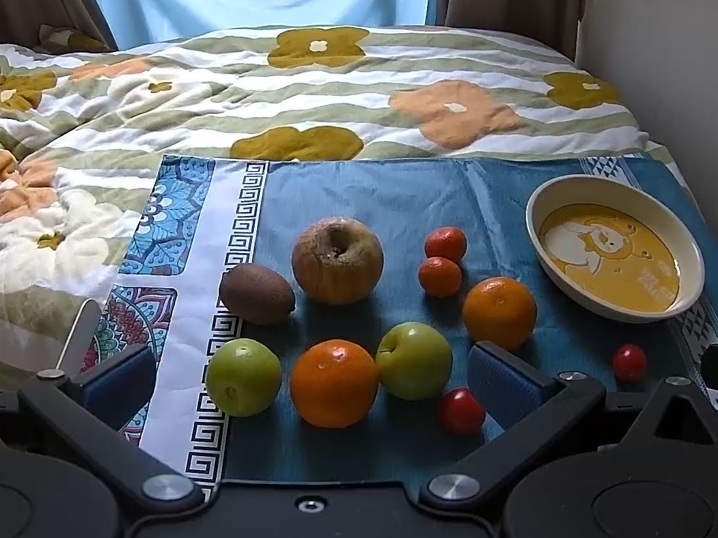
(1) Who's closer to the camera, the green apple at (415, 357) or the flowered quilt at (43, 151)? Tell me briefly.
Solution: the green apple
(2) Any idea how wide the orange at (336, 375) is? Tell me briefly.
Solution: Best guess: 5.8 centimeters.
